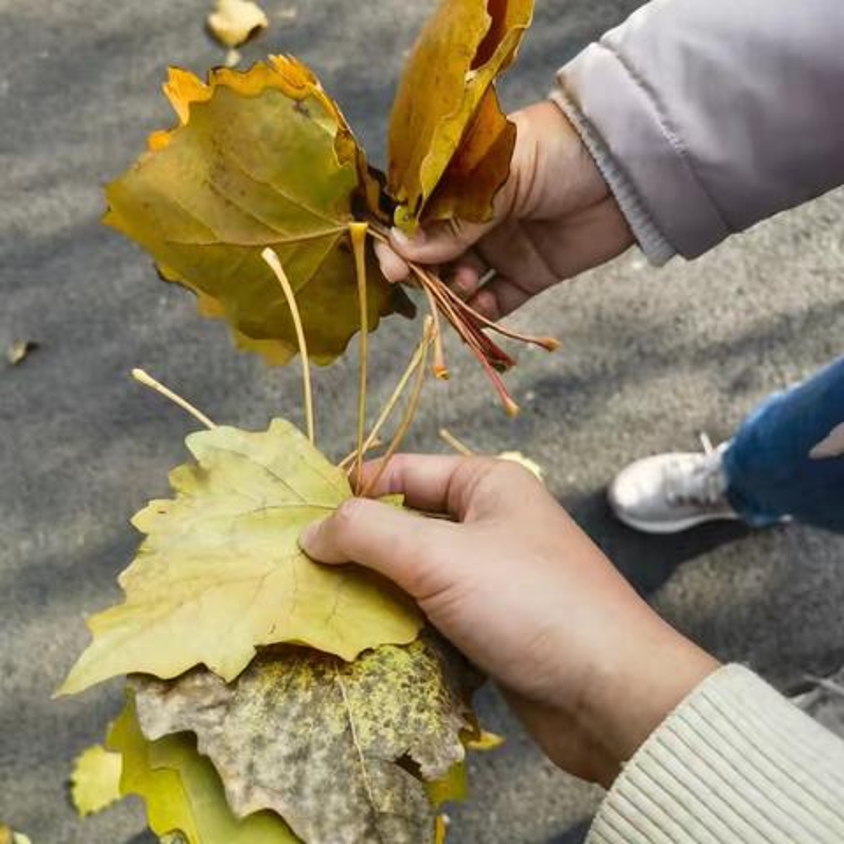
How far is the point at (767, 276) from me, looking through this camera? Approx. 247.3 cm
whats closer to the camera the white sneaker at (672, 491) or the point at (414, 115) The point at (414, 115)
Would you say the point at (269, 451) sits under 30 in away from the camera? No
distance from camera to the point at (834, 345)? Approx. 241.5 cm
